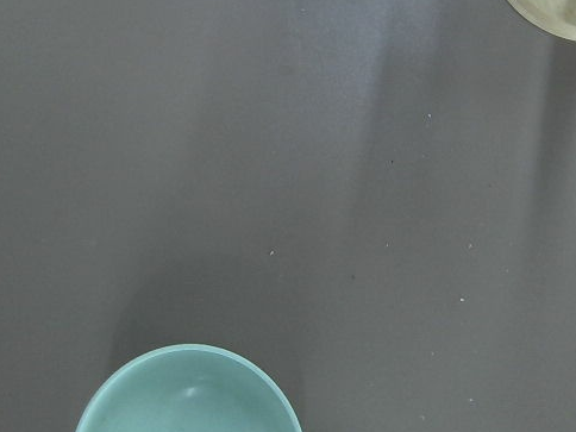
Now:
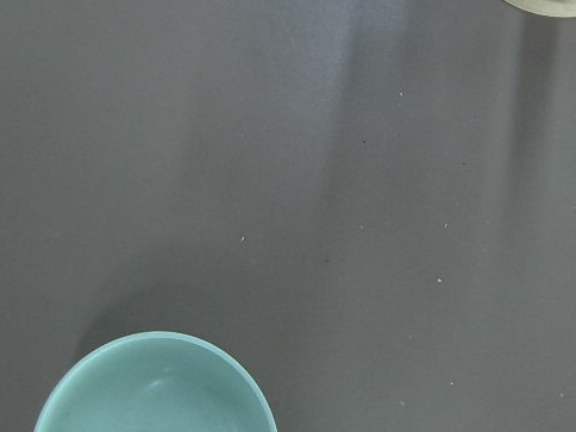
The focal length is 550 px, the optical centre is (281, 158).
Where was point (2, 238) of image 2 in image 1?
[42, 245]
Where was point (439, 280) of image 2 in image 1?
[462, 299]
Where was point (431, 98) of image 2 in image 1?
[459, 120]
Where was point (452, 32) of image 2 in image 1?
[482, 55]
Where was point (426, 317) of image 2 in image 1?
[448, 335]
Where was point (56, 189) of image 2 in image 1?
[93, 200]
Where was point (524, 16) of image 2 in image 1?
[554, 41]
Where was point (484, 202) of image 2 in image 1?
[509, 225]
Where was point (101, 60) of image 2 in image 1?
[138, 74]
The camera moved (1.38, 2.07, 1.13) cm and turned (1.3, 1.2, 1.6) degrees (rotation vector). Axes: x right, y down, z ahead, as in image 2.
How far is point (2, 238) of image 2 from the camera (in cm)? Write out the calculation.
In image 1: (42, 245)
Lens distortion: small
With the camera's turn undone = (42, 245) rotated by (-1.3, -1.2, -1.6) degrees = (30, 266)
Parallax in x = 30 - 2 = 28 px
Pixels from centre = 30 - 281 = -251 px
Depth = (focal length * move right - pixels from centre * move ahead) / parallax = (550 * 1.38 - (-251) * 1.13) / 28 = (759 - (-283.63)) / 28 = 1042.63 / 28 = 37.2 cm
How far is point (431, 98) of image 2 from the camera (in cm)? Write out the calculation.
In image 1: (459, 120)
Lens distortion: small
With the camera's turn undone = (459, 120) rotated by (-1.3, -1.2, -1.6) degrees = (445, 128)
Parallax in y = 128 - 98 = 30 px
Pixels from centre = 128 - 158 = -30 px
Depth = (focal length * move down - pixels from centre * move ahead) / parallax = (550 * 2.07 - (-30) * 1.13) / 30 = (1138.5 - (-33.9)) / 30 = 1172.4 / 30 = 39.1 cm
